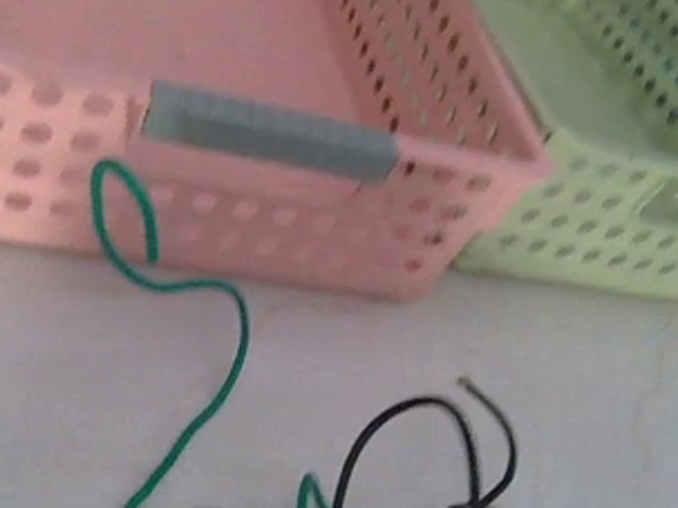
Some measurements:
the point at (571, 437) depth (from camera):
0.34 m
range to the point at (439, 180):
0.29 m
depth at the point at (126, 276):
0.30 m
